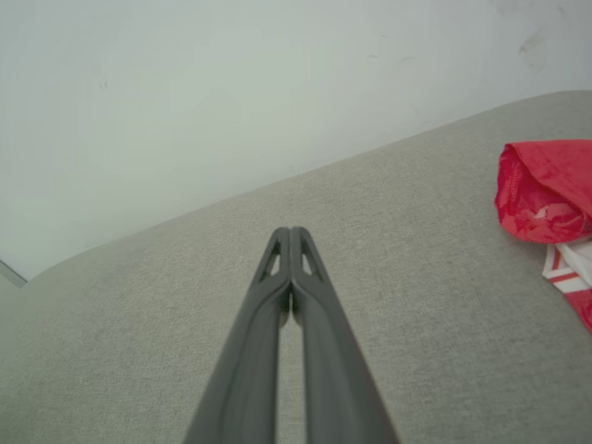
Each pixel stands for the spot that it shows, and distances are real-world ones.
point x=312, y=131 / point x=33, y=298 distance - 24.4 in
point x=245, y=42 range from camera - 20.7 in
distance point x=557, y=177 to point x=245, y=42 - 19.9 in
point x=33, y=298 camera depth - 21.0 in
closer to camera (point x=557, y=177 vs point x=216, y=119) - Point x=557, y=177
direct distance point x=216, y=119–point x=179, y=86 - 3.7 in
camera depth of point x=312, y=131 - 24.0 in
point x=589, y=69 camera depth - 20.1 in
